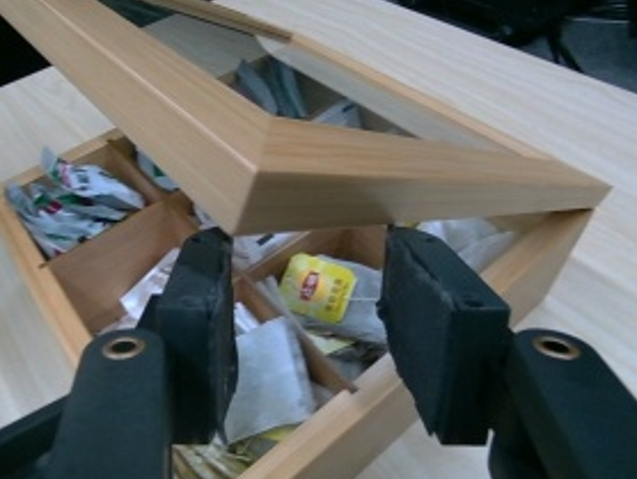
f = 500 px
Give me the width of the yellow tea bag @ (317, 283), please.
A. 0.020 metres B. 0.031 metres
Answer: B.
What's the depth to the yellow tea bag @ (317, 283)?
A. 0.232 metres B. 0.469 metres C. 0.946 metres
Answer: A.
